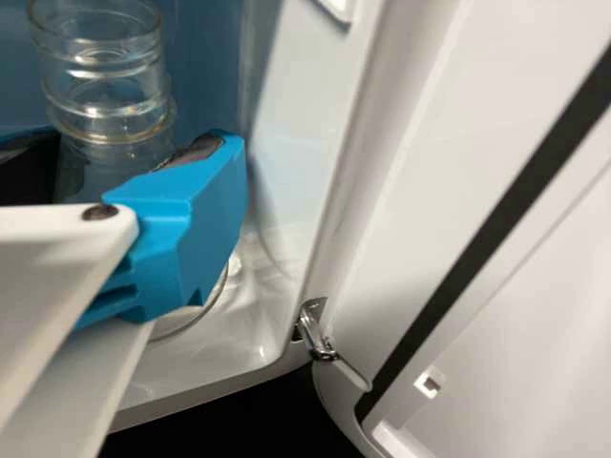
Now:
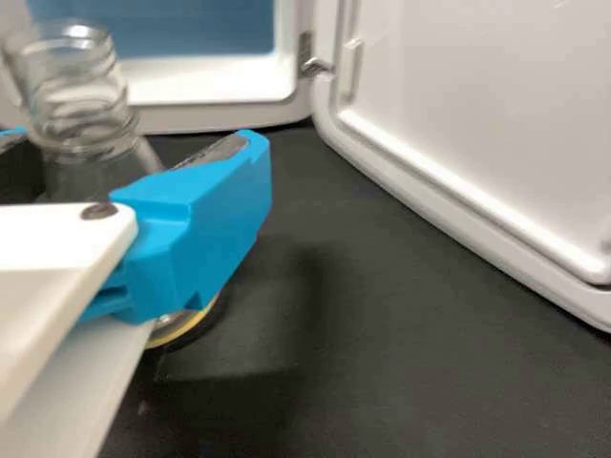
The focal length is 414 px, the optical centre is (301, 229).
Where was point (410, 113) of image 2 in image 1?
out of view
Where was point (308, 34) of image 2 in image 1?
[316, 303]
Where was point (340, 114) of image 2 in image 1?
[376, 434]
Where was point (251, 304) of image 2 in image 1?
out of view
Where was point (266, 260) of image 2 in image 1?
out of view
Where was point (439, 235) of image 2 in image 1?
out of view
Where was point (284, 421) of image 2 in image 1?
out of view
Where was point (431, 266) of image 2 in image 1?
out of view
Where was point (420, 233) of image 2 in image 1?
out of view
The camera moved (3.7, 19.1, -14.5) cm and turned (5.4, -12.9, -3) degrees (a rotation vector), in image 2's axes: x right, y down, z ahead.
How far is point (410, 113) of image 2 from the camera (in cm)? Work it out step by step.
Same point in image 1: out of view, so can't triangulate
Estimated depth ≈ 25.5 cm
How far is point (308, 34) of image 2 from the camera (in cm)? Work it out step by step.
Same point in image 1: (316, 303)
Lens distortion: small
Without the rotation = (316, 303) rotated by (-5.4, 12.9, 3) degrees = (408, 351)
Shift in y = 351 - 34 = 317 px
Pixels from centre = 351 - 229 = 122 px
Depth = (focal length · move down - pixels from centre · move ahead) / shift = (414 · 19.1 - 122 · (-14.5)) / 317 = (7907.4 - (-1769)) / 317 = 9676.4 / 317 = 30.5 cm
